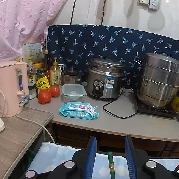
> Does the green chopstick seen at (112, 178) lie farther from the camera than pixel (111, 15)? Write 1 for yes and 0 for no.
0
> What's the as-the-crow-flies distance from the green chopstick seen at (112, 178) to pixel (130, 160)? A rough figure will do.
approximately 6 in
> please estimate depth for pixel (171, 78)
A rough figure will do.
approximately 26 in
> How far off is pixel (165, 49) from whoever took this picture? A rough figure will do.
approximately 36 in
